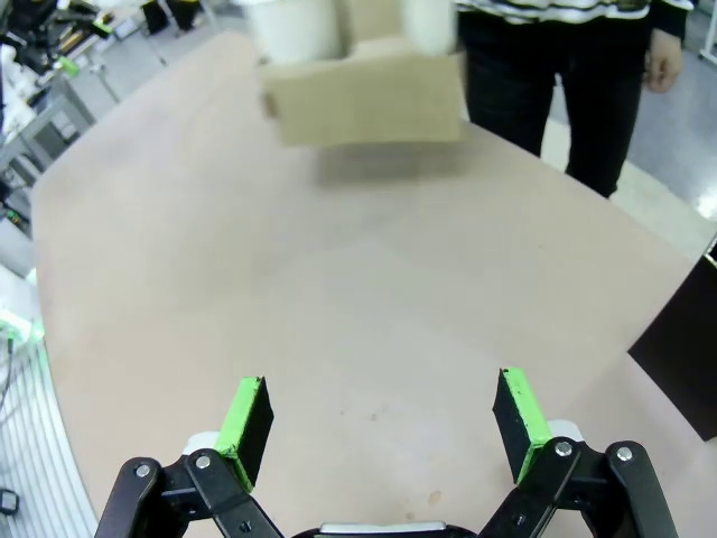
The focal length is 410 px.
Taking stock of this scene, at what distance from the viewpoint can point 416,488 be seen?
0.269m

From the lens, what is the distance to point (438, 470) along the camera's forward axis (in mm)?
272

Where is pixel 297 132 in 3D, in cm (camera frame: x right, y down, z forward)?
(-5.8, -13.8, 36.9)

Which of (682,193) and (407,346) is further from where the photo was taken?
(682,193)

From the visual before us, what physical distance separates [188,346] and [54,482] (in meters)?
0.438

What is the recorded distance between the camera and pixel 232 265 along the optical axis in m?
0.419

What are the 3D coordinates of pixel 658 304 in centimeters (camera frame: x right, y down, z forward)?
(26.0, 2.3, 28.7)

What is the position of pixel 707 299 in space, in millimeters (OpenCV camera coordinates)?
(201, 12, 173)

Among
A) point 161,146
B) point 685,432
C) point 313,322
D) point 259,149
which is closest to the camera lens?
point 685,432

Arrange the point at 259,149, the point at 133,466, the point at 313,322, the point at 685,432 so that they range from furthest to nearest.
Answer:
1. the point at 259,149
2. the point at 313,322
3. the point at 685,432
4. the point at 133,466

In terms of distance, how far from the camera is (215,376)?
356 mm

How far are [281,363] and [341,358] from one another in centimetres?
5.4

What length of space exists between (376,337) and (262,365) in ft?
0.343

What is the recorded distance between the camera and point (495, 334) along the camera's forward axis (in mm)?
315

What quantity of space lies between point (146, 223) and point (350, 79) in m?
0.345

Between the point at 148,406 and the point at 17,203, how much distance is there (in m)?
2.058

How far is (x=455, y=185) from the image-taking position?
40.4cm

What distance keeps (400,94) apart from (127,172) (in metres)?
0.495

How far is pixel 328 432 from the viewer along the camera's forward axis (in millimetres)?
306

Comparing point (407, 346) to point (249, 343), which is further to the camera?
point (249, 343)

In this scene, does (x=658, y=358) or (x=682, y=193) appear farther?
(x=682, y=193)

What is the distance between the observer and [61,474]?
1.572 feet

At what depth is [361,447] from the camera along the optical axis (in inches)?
11.58
